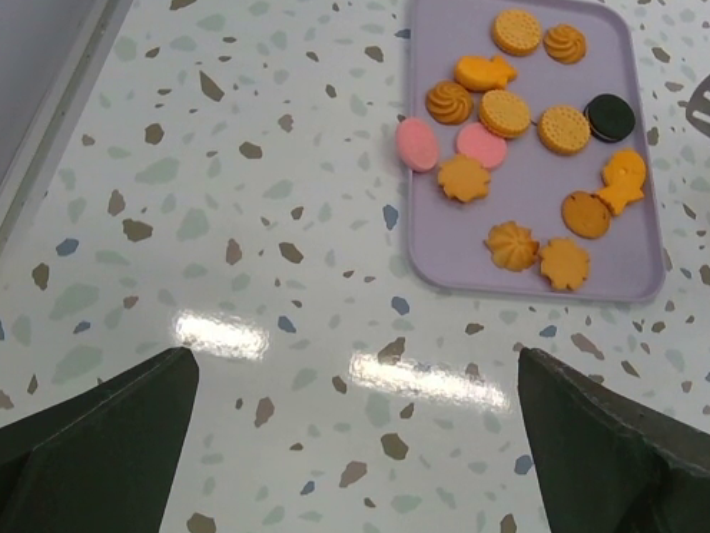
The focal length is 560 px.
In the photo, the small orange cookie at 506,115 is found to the right of the gripper.
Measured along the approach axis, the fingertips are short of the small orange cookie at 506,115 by 331 mm.
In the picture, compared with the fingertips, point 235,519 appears lower.
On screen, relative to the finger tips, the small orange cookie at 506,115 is higher.
